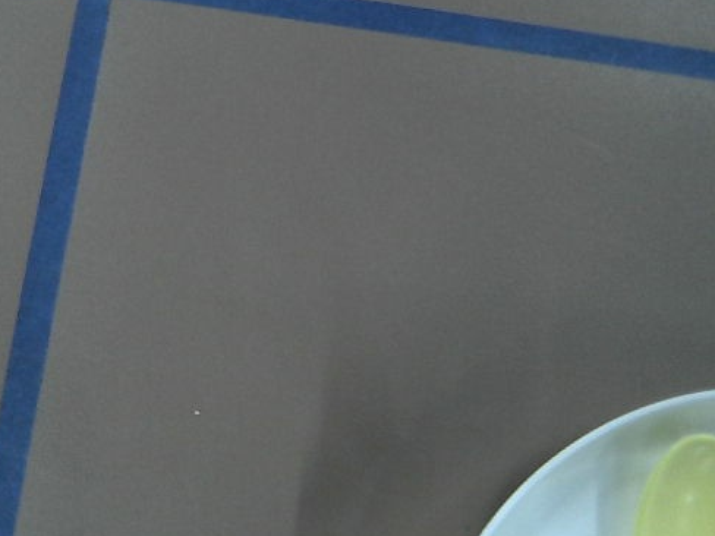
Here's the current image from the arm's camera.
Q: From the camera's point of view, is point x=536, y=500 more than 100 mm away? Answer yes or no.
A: yes
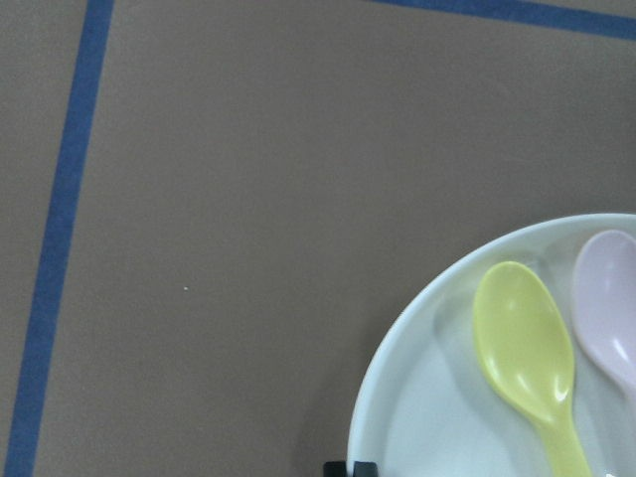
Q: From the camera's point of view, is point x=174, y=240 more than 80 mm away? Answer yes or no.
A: yes
